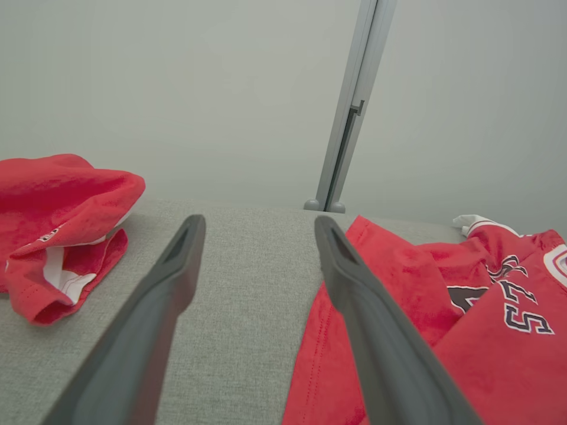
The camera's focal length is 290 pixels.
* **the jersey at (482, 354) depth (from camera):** 24cm
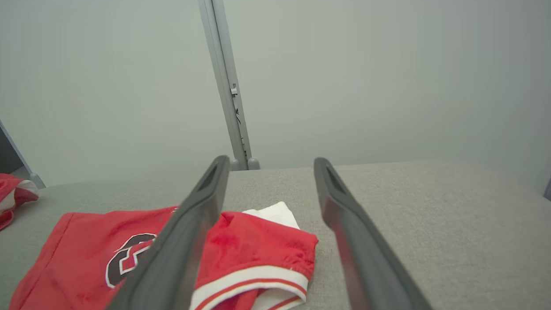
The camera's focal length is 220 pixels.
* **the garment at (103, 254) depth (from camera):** 26cm
